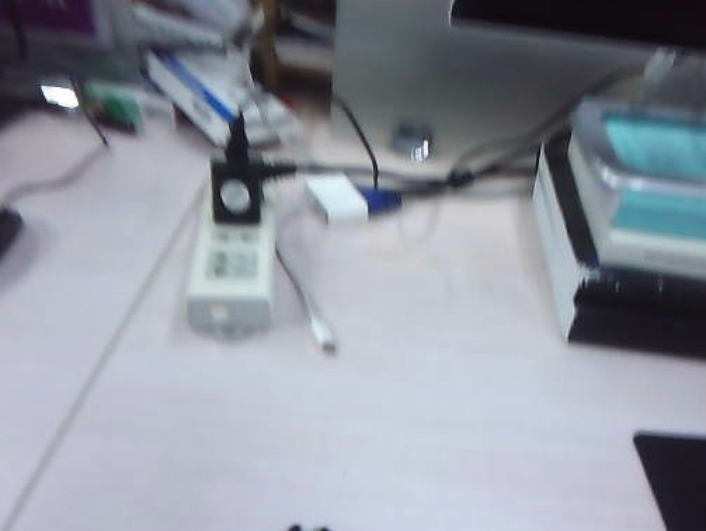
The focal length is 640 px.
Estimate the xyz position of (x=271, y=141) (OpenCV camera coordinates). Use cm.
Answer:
(-8.2, -12.5, 65.0)

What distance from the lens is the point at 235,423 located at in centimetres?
38.0

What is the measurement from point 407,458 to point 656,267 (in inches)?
9.20

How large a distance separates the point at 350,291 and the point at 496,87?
0.28 meters

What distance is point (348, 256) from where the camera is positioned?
525mm

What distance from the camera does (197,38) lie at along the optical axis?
0.69 m

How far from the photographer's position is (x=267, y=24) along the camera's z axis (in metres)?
0.70

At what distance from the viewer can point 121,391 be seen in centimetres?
39.2

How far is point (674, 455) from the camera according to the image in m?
0.39

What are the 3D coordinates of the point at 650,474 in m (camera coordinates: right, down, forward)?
(0.177, 0.124, 0.373)

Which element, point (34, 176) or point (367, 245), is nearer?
point (367, 245)

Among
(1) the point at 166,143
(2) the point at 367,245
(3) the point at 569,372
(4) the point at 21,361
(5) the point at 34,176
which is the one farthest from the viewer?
(1) the point at 166,143

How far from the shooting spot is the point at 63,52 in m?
0.66

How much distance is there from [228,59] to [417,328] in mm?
388

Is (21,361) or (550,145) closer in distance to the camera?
(21,361)

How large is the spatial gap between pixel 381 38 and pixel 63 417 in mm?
440

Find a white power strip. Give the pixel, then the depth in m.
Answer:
[230, 270], 0.439 m

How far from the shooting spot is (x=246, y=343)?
433 millimetres
